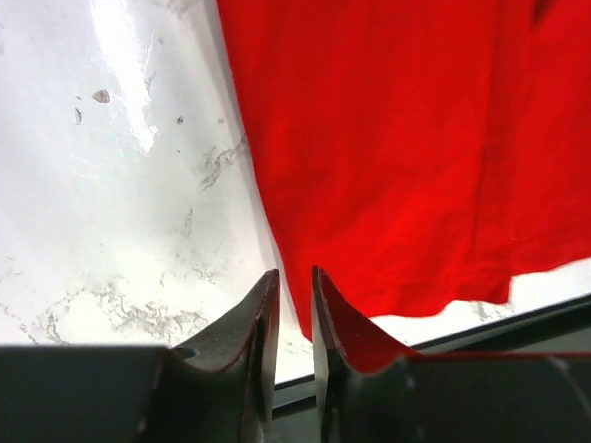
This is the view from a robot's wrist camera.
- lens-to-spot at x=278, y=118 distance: 0.154 m.
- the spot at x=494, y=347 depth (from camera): 0.276 m.
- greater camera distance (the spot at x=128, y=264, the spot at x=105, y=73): The spot at x=128, y=264.
